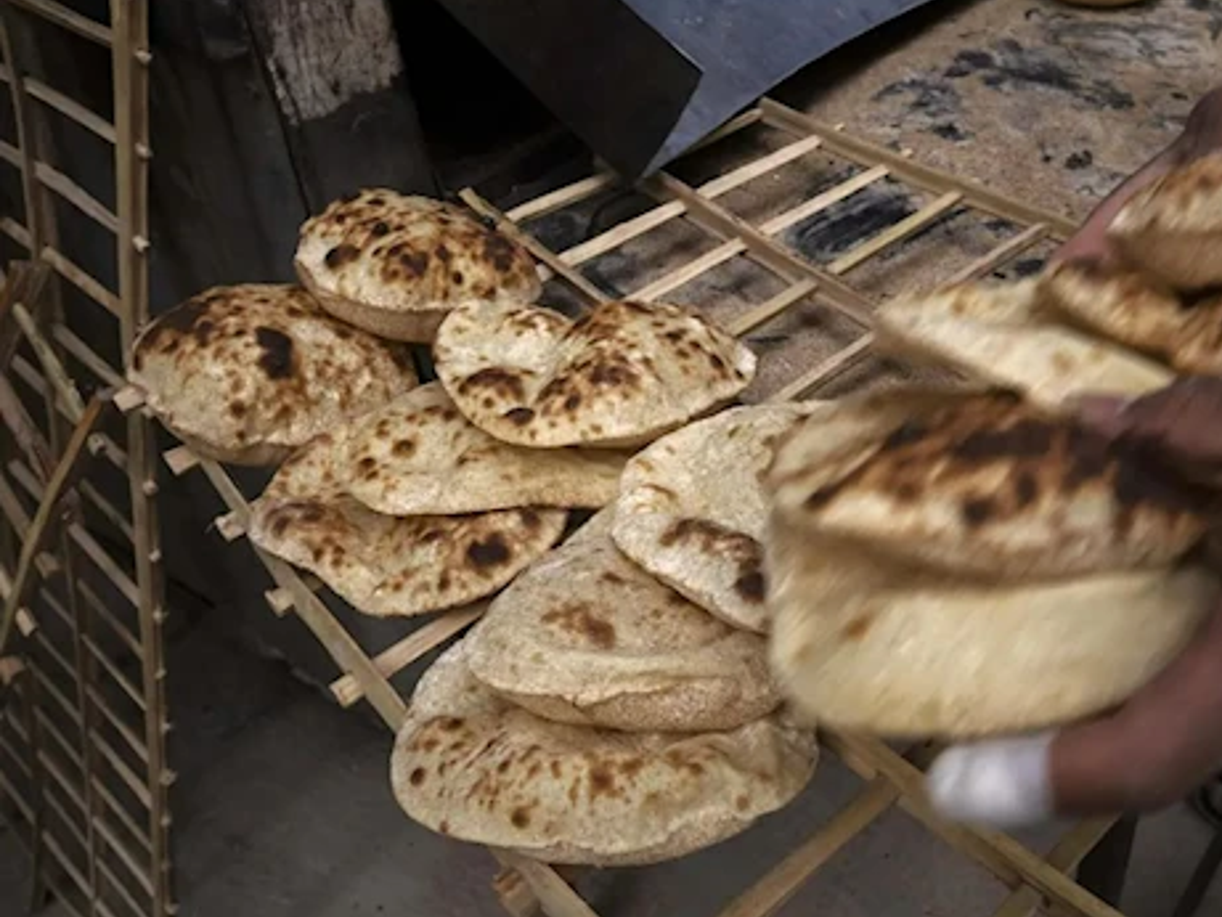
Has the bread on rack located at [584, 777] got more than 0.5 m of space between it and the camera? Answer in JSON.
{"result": true}

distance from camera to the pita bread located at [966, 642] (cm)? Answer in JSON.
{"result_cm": 60.4}

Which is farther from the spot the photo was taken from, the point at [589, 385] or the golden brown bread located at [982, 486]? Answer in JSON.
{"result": "point at [589, 385]"}

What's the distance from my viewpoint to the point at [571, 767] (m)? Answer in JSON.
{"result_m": 0.824}

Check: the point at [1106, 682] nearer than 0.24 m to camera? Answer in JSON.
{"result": false}

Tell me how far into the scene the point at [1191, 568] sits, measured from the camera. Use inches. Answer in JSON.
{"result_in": 24.4}

